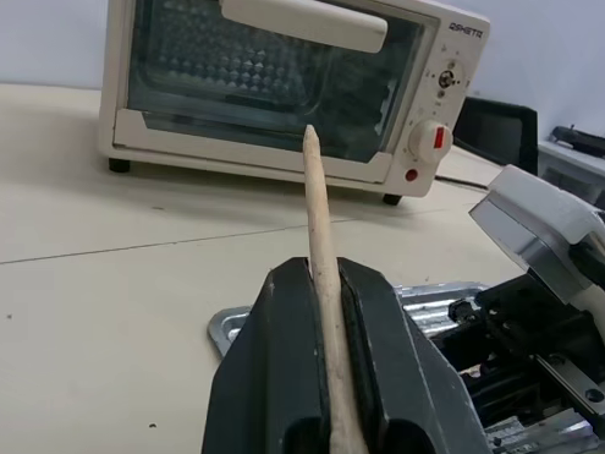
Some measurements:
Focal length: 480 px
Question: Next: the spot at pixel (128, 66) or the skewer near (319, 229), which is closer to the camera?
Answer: The skewer near (319, 229)

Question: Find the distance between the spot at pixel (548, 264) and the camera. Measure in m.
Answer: 0.179 meters

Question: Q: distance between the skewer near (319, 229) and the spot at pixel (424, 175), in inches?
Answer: 16.2 inches

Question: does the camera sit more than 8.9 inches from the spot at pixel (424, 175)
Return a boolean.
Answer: True

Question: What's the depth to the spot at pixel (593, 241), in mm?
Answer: 171 millimeters

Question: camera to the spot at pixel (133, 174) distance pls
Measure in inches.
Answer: 16.7 inches

